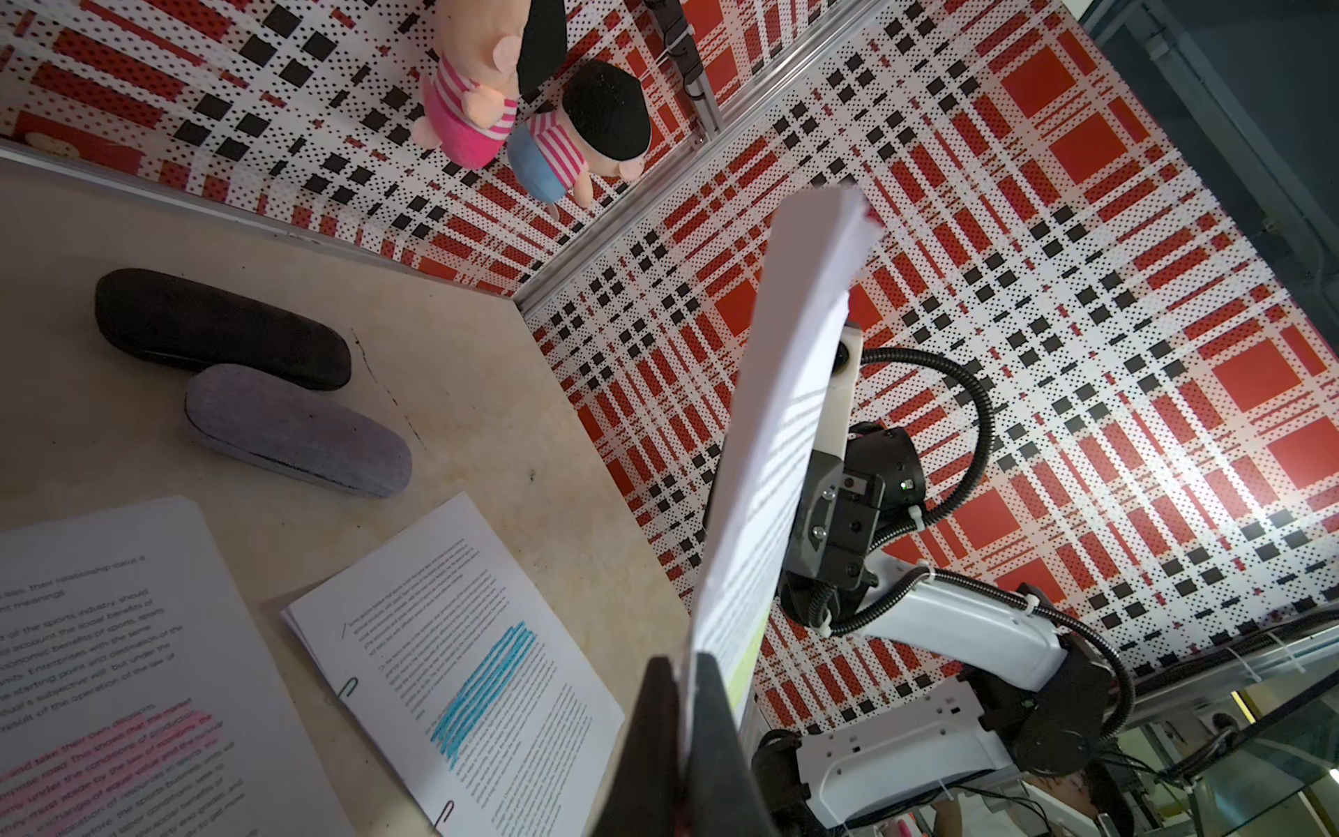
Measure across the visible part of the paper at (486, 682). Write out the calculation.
Physical size ≈ 20.8 cm
Edges: (385, 755), (563, 627)
Size in the image = √((563 - 385)² + (755 - 627)²) = 219 px
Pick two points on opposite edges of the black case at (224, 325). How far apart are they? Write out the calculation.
Physical size ≈ 5.7 cm
Edges: (215, 364), (232, 293)
Size in the image = √((232 - 215)² + (364 - 293)²) = 73 px
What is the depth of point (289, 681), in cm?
30.4
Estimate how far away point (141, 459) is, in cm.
29.9
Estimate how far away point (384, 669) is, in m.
0.355
